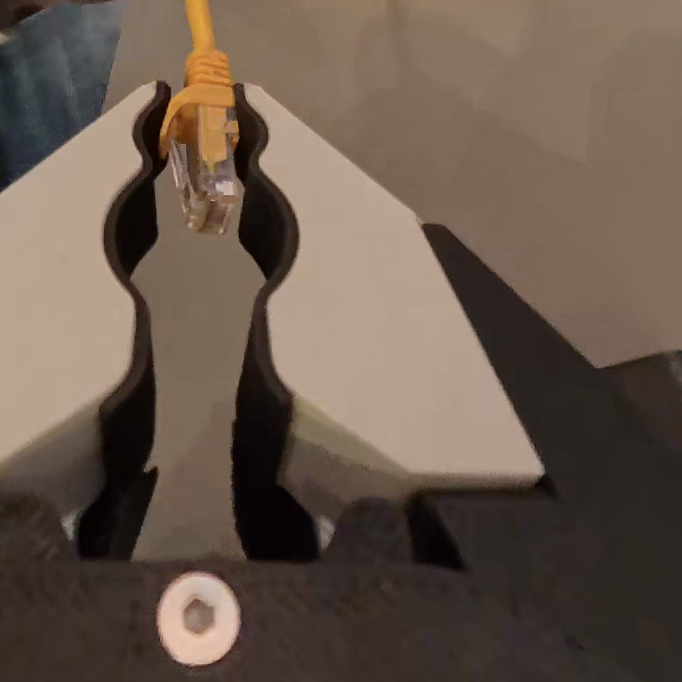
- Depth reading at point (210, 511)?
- Around 9.1 inches
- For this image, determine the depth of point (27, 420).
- Around 2.6 inches
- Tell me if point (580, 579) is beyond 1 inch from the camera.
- Yep
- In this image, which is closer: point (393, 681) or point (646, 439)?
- Point (393, 681)
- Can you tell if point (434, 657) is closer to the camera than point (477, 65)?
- Yep
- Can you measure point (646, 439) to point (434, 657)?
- Around 1.4 inches
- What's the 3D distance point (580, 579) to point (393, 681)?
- Around 0.8 inches
